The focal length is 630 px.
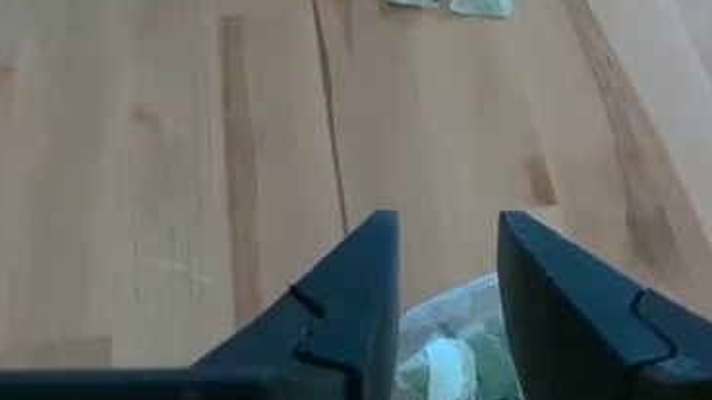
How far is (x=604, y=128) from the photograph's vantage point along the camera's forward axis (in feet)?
0.87

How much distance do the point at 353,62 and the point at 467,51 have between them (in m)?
0.05

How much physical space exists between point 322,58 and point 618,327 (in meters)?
0.23

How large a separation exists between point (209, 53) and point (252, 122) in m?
0.04

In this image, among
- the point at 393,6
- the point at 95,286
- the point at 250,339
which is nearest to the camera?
the point at 250,339

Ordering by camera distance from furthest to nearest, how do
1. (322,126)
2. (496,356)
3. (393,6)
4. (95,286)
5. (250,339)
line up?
(393,6) > (322,126) > (95,286) > (496,356) > (250,339)

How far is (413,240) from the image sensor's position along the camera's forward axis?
249mm

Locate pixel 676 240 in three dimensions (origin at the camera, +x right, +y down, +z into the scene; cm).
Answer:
(12.9, 1.6, 24.7)

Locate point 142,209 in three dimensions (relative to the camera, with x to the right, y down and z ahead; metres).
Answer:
(-0.083, 0.003, 0.255)

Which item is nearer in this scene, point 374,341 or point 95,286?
point 374,341

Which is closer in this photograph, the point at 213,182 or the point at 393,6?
the point at 213,182

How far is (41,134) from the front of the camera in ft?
0.88

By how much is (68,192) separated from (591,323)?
23.4cm

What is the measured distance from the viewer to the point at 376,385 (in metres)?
0.07

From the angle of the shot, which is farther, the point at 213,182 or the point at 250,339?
the point at 213,182

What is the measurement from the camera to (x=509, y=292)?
0.10 m

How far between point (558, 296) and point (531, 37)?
8.99 inches

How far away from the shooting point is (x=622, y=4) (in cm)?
28.9

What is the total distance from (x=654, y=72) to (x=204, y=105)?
7.95 inches

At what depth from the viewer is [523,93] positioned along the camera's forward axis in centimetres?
27.2

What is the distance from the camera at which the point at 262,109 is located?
270 mm

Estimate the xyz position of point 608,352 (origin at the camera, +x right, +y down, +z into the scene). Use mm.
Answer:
(27, 16, 66)

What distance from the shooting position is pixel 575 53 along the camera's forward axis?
27.9 cm
